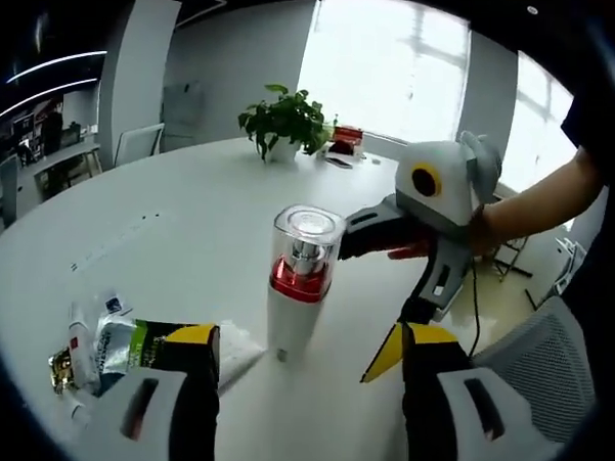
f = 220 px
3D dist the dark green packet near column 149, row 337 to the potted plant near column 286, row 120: 79.0 cm.
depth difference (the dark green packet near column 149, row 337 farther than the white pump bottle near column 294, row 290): 4.4 cm.
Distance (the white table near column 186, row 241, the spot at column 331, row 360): 30.2 cm.
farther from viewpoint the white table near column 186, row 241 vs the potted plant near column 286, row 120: The potted plant.
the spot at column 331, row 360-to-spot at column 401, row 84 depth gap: 149.9 cm.
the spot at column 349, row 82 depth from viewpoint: 187.8 cm.
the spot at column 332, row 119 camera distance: 212.8 cm.
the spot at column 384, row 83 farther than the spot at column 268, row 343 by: 155.1 cm.
